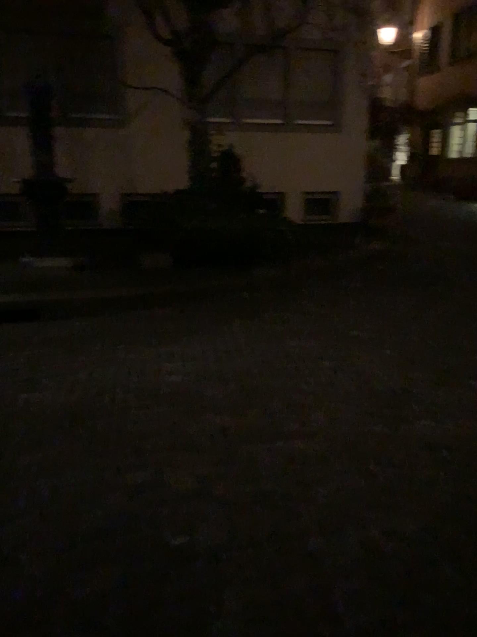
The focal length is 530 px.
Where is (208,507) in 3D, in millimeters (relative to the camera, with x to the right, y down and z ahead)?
(-115, 783, 2113)

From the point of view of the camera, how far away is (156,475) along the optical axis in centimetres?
233

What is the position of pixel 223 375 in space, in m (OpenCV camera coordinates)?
(-0.09, 0.42, 3.43)

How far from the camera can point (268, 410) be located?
295cm

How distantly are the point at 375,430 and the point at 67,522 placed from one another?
5.11 feet

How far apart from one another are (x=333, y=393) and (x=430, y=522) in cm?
120

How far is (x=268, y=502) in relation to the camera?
2.15 metres

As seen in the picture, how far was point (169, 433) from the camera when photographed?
8.84ft

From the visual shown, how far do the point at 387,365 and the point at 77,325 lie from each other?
254 cm

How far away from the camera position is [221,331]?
14.2ft

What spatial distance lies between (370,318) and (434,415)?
5.94 feet

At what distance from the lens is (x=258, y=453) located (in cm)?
252

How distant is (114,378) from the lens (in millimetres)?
3371

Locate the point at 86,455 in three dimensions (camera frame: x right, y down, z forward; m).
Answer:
(-0.71, 0.67, 2.47)

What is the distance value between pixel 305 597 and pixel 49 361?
2.55 m

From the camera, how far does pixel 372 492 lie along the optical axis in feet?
7.29

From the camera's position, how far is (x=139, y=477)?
2.31 meters
